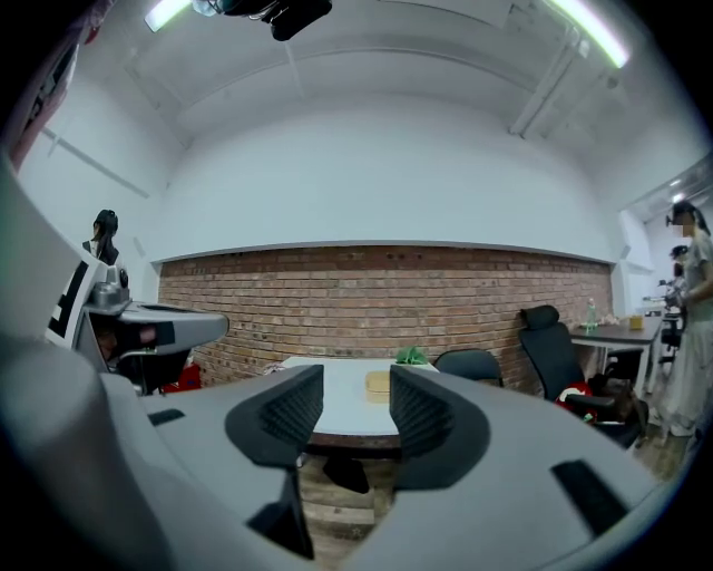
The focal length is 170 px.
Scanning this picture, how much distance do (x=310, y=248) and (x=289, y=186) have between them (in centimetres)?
43.3

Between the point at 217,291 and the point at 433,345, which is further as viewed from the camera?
the point at 217,291

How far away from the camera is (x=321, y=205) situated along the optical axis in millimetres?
932

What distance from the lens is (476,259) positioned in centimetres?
95.8

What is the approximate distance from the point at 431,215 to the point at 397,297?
516 millimetres

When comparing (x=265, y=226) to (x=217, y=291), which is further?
(x=217, y=291)

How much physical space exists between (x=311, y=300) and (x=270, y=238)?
45.4cm

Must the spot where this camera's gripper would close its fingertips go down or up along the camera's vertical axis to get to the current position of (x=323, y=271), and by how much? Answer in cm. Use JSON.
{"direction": "up", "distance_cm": 12.9}

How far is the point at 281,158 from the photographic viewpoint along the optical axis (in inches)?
39.34

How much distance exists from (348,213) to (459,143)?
1.096m

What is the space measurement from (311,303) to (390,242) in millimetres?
588

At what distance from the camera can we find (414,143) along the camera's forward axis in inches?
38.04

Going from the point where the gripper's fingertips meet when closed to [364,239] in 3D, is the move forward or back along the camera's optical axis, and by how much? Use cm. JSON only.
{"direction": "forward", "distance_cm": 78.1}

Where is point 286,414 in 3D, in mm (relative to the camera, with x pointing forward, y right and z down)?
(68, -34, 65)

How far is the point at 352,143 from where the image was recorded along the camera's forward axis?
38.85 inches

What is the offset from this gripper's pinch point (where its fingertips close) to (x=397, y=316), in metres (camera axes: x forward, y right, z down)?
(0.843, 0.248, 0.135)

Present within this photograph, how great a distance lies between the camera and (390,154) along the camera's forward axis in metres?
0.958

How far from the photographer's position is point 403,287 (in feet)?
3.186

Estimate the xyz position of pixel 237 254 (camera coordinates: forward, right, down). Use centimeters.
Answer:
(109.1, -87.4, -21.5)

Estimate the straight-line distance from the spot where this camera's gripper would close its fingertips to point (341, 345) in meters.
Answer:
0.898

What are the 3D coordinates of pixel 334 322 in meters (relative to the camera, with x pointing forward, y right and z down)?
(0.970, -0.123, 0.230)

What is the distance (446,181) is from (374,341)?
1104 mm

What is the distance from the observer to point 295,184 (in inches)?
37.89

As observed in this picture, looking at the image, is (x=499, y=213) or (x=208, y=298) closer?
(x=499, y=213)

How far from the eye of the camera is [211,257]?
111.6cm
